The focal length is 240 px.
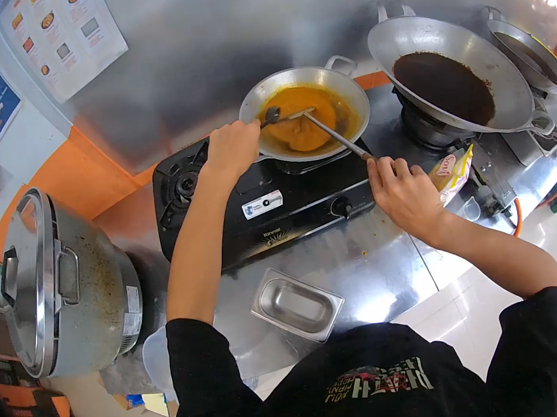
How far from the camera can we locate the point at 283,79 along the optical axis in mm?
568

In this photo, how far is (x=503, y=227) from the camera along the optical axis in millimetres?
500

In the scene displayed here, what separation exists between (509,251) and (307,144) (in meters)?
0.463

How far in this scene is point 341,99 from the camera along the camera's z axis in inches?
21.07

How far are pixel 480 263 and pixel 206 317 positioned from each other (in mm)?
376

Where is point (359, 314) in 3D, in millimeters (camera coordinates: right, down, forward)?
(188, 260, 524)

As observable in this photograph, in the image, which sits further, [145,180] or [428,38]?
[145,180]

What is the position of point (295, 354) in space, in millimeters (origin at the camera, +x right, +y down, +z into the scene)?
(29, 350, 506)

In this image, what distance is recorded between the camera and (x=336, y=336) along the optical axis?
520 millimetres

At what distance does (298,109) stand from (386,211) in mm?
397

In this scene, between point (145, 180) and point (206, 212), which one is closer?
point (206, 212)

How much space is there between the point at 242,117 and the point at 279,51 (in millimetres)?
554

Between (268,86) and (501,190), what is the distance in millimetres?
706

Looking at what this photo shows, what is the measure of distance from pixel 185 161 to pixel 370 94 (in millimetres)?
759

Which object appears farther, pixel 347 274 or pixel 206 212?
pixel 347 274

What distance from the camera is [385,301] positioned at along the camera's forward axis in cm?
51.3

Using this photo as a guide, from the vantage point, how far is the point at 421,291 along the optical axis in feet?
1.640

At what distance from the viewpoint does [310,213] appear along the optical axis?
1.816ft

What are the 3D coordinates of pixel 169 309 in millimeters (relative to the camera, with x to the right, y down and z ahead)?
(-150, 135, 283)

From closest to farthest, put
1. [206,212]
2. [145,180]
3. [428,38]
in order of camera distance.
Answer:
[206,212] → [428,38] → [145,180]

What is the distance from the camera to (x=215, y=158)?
13.34 inches

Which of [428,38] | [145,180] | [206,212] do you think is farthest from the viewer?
[145,180]

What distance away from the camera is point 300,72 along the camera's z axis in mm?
559
